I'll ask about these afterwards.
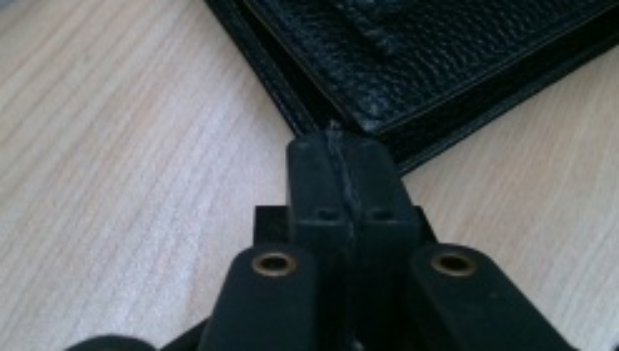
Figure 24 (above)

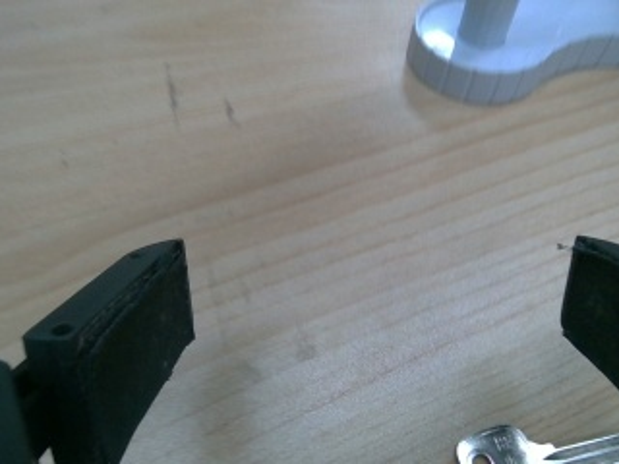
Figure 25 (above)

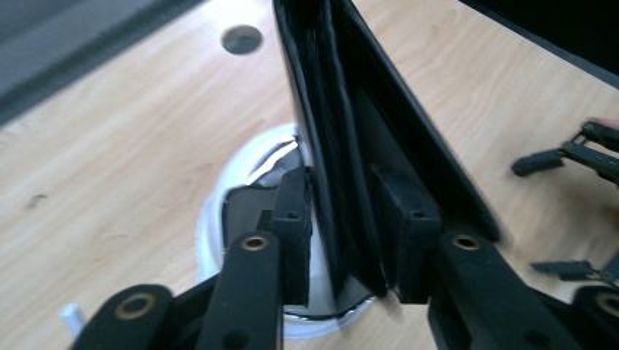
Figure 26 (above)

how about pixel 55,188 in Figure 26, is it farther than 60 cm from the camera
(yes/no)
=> no
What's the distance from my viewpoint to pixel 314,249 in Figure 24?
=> roughly 7.9 cm
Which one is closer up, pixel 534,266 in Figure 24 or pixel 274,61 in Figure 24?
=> pixel 274,61 in Figure 24
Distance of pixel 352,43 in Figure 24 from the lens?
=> roughly 10.9 cm
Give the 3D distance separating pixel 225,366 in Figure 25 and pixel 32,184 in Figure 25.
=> roughly 9.7 cm
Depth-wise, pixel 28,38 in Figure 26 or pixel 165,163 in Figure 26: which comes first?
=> pixel 165,163 in Figure 26
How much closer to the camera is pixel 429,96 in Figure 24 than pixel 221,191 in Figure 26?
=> 8.9 cm
